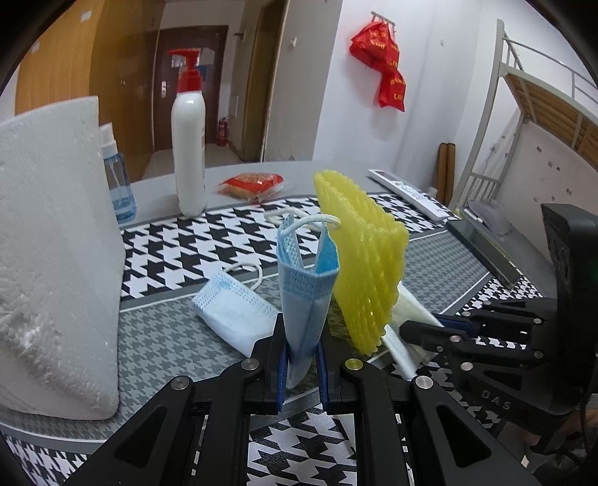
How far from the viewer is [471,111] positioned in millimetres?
1415

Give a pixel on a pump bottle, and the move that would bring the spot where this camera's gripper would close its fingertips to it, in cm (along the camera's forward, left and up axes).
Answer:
(188, 149), offset (7.0, 11.7, 15.1)

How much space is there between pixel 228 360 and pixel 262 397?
8.1cm

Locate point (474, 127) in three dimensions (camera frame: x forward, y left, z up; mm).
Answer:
(1468, -1678, 1286)

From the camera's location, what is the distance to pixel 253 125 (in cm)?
229.6

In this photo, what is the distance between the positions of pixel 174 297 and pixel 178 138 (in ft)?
0.52

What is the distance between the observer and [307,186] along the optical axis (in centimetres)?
35.9

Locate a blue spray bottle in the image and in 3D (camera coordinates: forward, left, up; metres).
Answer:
(119, 186), at (0.207, 0.222, 0.090)

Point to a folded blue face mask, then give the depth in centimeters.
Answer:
[307,283], 7.4 centimeters

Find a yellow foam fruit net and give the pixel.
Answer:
(366, 257)

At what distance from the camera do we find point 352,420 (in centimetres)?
11.0

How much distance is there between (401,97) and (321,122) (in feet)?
1.92

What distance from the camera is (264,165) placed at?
1.351ft

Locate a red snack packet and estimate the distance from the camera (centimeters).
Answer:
[252, 184], 29.0 centimeters

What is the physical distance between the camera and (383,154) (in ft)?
4.90

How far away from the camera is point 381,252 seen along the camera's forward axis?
8.2 cm

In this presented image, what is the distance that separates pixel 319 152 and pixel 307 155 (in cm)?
9.1

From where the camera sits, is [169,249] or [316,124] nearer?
[169,249]

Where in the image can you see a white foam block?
[52, 254]

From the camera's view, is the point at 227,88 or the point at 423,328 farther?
the point at 227,88

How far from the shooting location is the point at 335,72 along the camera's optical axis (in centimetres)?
94.6

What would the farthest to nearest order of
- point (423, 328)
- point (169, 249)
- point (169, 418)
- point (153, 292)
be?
point (169, 249)
point (153, 292)
point (423, 328)
point (169, 418)

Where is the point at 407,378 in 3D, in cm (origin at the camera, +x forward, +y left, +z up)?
(13.4, -7.5, -8.3)
